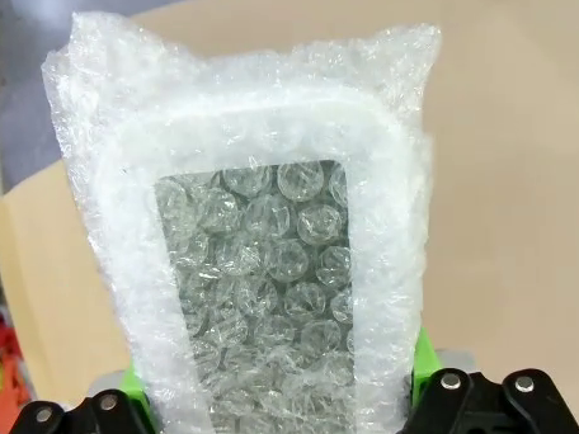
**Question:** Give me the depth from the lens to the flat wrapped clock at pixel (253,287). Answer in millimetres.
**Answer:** about 99 mm

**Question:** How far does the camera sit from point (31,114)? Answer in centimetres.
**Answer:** about 141.6 cm

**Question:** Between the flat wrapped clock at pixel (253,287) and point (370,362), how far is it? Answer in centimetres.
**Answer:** about 3.4 cm

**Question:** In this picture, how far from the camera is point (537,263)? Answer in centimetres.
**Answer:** about 41.6 cm

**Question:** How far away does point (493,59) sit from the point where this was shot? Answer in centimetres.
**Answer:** about 41.2 cm

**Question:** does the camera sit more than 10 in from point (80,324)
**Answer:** yes

